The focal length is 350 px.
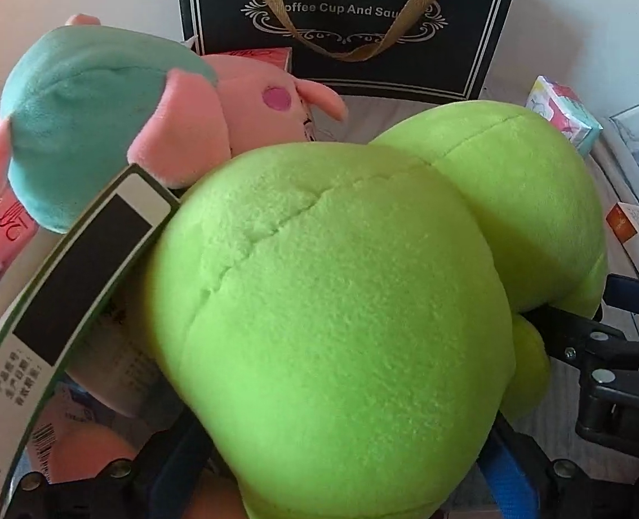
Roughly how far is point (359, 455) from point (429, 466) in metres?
0.016

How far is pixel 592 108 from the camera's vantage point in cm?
40.4

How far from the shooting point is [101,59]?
0.363ft

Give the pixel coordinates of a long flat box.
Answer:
[60, 317]

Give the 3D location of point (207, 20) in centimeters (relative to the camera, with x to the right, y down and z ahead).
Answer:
(-10.7, -22.7, 25.8)

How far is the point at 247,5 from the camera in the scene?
0.250 meters

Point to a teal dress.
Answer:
(105, 120)

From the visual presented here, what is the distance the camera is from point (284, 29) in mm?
274

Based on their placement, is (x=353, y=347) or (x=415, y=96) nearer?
(x=353, y=347)

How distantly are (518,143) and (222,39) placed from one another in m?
0.296

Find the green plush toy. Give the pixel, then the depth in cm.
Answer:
(341,345), 6.3 cm

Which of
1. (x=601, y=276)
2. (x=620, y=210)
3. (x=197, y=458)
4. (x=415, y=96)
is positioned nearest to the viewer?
(x=197, y=458)

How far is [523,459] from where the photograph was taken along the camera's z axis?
0.068m

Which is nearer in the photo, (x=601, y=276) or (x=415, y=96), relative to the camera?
(x=601, y=276)

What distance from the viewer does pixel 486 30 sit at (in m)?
0.254

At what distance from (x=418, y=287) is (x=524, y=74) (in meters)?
0.511

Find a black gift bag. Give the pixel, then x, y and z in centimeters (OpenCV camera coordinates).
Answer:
(347,13), at (2.1, -22.7, 25.9)

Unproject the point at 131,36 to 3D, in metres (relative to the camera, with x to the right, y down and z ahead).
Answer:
(-0.091, -0.110, 0.124)

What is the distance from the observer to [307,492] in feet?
0.202

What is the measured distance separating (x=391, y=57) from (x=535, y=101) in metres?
0.145

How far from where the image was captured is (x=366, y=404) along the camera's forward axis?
6.1 centimetres
